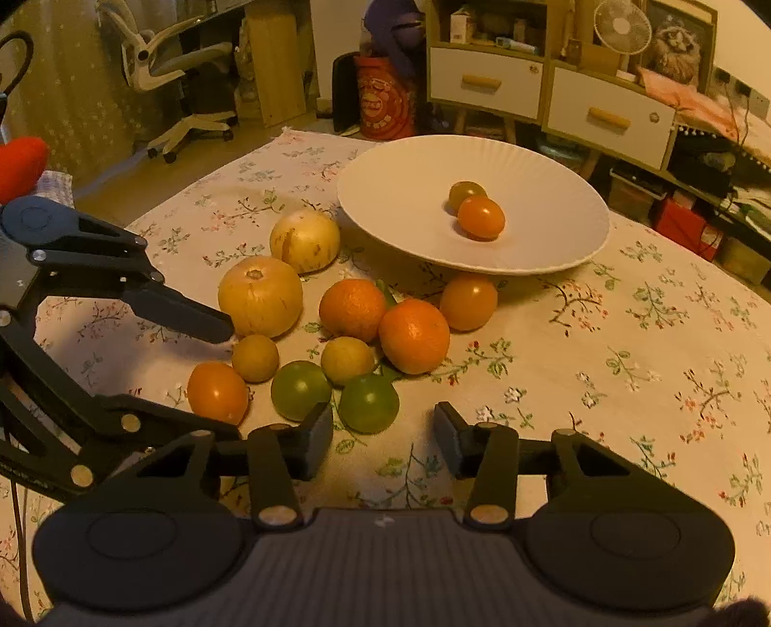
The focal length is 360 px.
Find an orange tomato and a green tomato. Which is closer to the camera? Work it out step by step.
Orange tomato: pixel (469, 300), depth ≈ 19.4 cm
Green tomato: pixel (369, 403), depth ≈ 15.8 cm
Comparison: 15.8 < 19.4
Answer: green tomato
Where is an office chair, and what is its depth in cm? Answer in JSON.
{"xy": [183, 63], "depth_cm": 110.8}
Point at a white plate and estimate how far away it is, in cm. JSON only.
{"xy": [530, 265], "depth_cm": 19.1}
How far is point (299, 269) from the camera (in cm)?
23.7
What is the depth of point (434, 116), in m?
1.08
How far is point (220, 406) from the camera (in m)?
0.16
